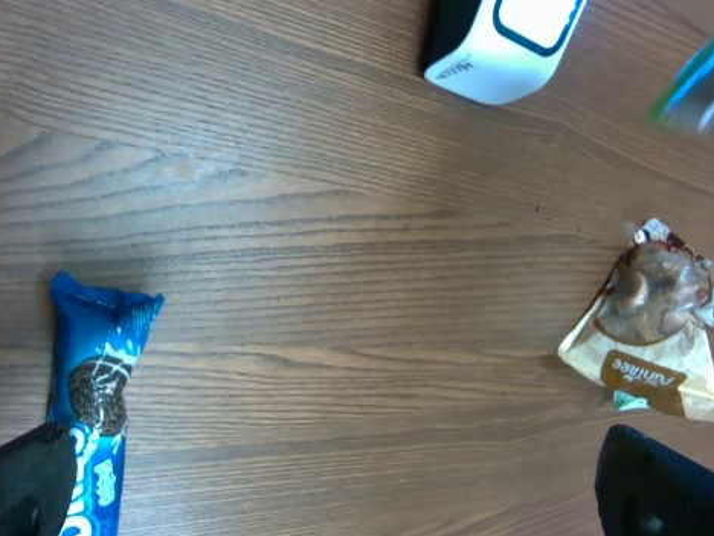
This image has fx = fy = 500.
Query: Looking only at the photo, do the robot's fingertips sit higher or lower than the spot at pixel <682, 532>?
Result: Higher.
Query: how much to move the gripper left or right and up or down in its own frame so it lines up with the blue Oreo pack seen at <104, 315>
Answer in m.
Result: Left 0.123 m; down 0.067 m.
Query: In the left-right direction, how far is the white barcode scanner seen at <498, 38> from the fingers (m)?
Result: Right 0.117 m.
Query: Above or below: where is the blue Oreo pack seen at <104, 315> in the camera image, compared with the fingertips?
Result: Above.
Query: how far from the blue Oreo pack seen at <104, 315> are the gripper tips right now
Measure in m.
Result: 0.215 m.
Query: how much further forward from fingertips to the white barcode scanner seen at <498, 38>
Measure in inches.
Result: 12.1 in.
